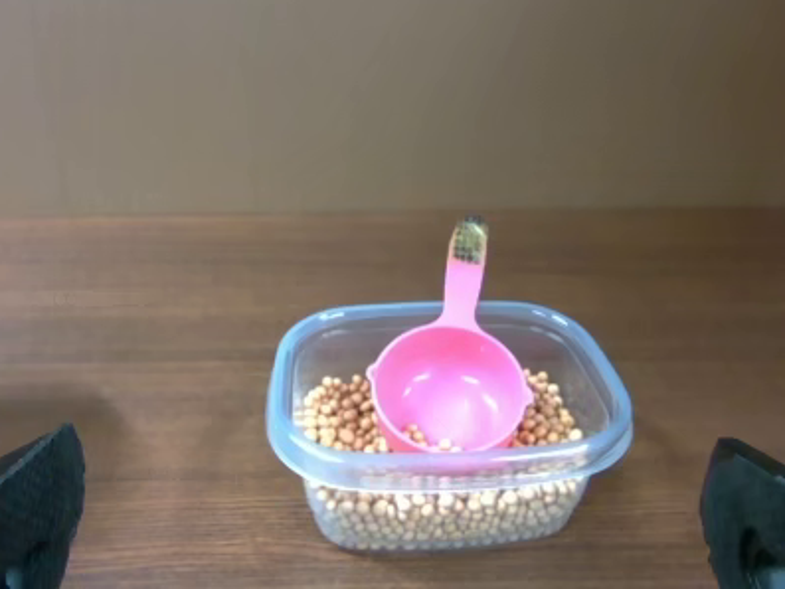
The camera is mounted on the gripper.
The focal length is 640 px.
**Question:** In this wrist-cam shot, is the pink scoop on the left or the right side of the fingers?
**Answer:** Right

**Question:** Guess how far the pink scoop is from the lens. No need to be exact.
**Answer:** 33 cm

